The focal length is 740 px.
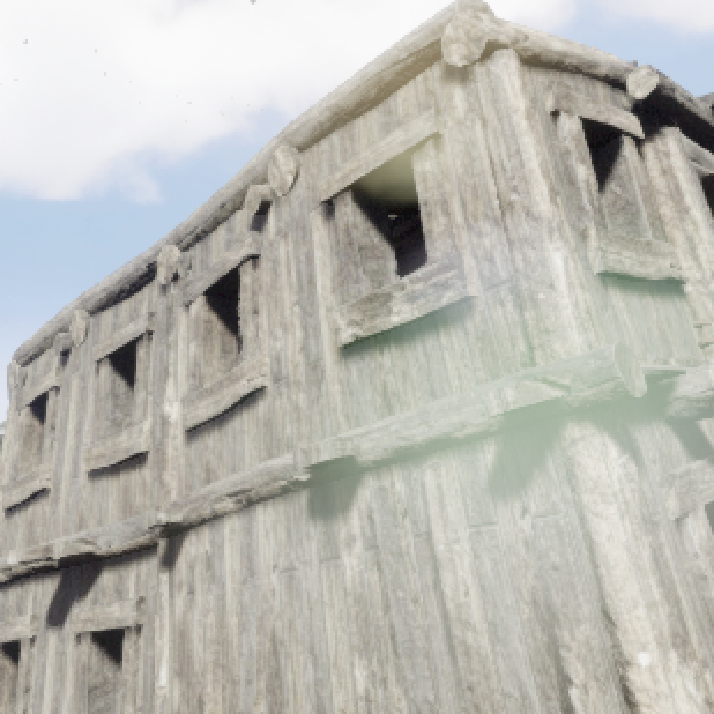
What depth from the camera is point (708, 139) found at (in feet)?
21.6

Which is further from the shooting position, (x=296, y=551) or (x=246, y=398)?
(x=246, y=398)

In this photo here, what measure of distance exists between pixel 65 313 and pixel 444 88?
6756 mm

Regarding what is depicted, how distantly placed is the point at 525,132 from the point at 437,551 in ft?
8.80

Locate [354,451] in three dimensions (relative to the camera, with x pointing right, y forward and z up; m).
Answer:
(0.01, 5.26, -0.60)

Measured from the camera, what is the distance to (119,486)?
8.46 meters

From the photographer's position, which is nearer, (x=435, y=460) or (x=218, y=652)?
(x=435, y=460)

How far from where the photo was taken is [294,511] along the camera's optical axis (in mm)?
5960

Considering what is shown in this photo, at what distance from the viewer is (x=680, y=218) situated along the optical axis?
228 inches

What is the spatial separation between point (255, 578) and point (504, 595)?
2397 millimetres

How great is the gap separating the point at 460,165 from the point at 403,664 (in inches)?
124

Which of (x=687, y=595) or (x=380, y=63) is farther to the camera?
(x=380, y=63)

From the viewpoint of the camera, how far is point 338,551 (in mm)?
5552

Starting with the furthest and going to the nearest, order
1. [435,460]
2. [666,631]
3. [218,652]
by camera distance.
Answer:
1. [218,652]
2. [435,460]
3. [666,631]

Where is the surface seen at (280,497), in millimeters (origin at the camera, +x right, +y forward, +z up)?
(-539, 6113, -1015)

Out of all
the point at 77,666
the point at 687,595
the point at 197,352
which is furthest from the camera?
the point at 77,666

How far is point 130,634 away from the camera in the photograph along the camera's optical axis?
7666 millimetres

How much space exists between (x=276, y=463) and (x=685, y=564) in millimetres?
3074

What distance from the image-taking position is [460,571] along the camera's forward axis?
15.1 ft

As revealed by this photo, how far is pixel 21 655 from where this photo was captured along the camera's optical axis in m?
9.45

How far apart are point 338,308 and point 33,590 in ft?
19.6

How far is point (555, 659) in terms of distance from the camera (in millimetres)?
4180

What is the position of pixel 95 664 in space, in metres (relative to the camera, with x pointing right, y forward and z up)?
(-2.43, 8.28, -2.83)
